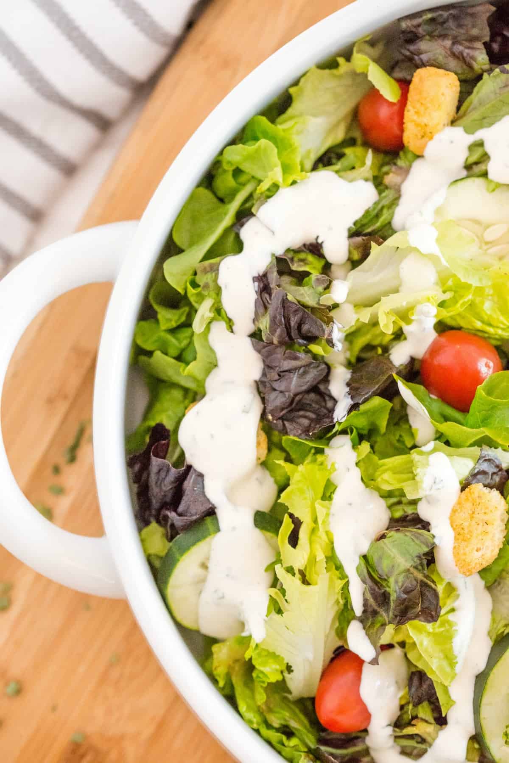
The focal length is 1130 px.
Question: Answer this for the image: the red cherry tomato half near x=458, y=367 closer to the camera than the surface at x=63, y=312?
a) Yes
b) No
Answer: a

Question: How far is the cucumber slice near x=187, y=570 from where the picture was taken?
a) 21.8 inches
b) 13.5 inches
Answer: b

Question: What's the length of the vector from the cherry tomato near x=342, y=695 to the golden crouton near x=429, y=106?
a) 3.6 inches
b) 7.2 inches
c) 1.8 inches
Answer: b

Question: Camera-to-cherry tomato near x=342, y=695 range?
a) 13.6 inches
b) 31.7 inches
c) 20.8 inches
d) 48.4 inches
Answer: a

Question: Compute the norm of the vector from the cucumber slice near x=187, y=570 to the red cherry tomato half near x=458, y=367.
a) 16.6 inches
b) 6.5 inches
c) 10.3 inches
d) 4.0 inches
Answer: d

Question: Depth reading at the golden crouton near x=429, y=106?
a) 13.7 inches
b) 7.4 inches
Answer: a

